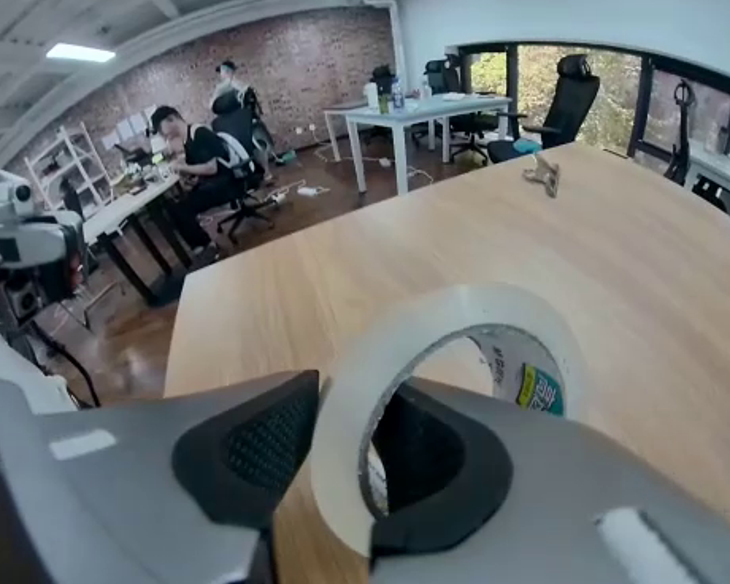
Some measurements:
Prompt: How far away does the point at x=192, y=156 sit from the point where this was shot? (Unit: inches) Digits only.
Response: 51.4

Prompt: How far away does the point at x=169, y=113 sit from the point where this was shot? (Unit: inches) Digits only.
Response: 41.4

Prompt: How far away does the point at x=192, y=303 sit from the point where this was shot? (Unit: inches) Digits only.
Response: 12.1

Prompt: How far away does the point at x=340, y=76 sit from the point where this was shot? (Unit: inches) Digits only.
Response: 119.1

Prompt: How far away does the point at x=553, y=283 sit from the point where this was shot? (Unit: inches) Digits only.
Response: 10.0

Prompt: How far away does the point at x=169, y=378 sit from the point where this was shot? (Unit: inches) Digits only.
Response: 9.0

